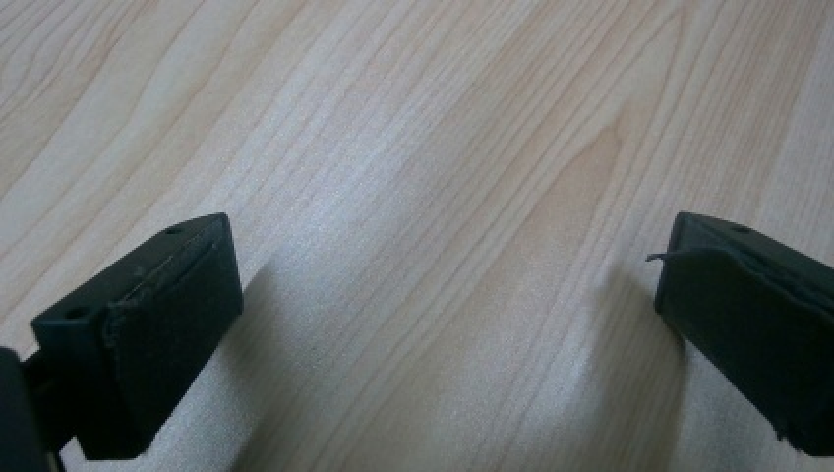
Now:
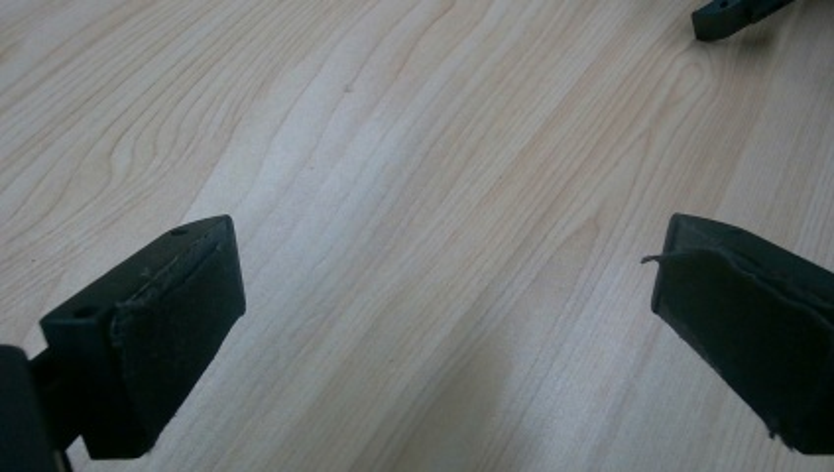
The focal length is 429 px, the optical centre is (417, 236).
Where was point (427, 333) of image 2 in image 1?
[370, 304]
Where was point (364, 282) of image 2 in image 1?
[277, 236]
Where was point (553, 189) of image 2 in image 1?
[550, 93]
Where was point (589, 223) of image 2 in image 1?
[606, 133]
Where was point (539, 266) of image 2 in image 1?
[536, 197]
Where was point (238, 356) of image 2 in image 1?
hidden
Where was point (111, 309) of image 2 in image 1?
on the gripper
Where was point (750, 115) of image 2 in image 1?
out of view
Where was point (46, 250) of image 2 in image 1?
out of view
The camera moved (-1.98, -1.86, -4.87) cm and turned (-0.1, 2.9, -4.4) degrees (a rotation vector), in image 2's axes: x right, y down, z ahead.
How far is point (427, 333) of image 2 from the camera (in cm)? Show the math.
Same point in image 1: (370, 304)
Lens distortion: small
Corrected for the turn = (370, 304) rotated by (0.1, -2.9, 4.4) degrees = (343, 299)
Disparity in x = 343 - 427 = -84 px
Pixels from centre = 343 - 417 = -74 px
Depth = (focal length × move right - pixels from centre × move ahead) / disparity = (429 × (-1.98) - (-74) × (-4.87)) / (-84) = (-849.42 - 360.38) / (-84) = -1209.8 / (-84) = 14.4 cm
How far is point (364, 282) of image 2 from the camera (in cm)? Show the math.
Same point in image 1: (277, 236)
Lens distortion: small
Corrected for the turn = (277, 236) rotated by (0.1, -2.9, 4.4) degrees = (253, 223)
Disparity in x = 253 - 364 = -111 px
Pixels from centre = 253 - 417 = -164 px
Depth = (focal length × move right - pixels from centre × move ahead) / disparity = (429 × (-1.98) - (-164) × (-4.87)) / (-111) = (-849.42 - 798.68) / (-111) = -1648.1 / (-111) = 14.8 cm
